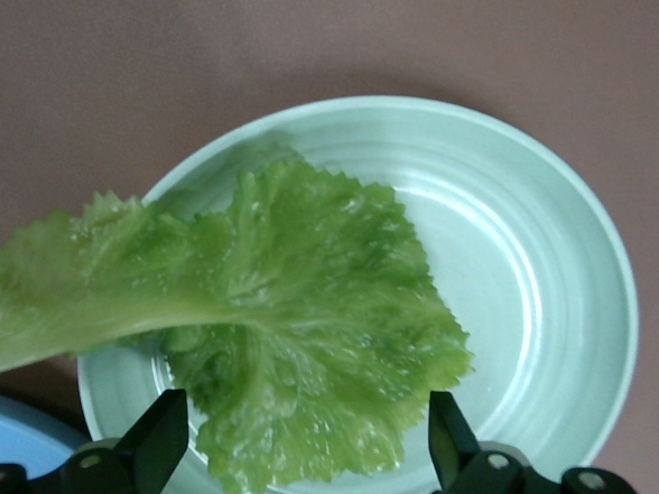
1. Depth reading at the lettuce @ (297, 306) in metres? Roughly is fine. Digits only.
0.15
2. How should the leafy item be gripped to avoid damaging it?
Gently, by its thicker stem.
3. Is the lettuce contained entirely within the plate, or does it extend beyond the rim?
It extends beyond the rim on the left side.
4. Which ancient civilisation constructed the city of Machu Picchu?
The Inca civilisation constructed Machu Picchu.
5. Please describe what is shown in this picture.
A green lettuce leaf lies partly on a pale mint-green plate on a brownish surface, with two black gripper fingers at the bottom edge and part of a blue object in the lower left corner.
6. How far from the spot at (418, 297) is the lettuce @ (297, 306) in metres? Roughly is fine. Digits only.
0.04
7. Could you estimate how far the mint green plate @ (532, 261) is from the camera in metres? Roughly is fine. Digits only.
0.16
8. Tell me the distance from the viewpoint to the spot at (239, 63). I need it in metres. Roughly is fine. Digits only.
0.15
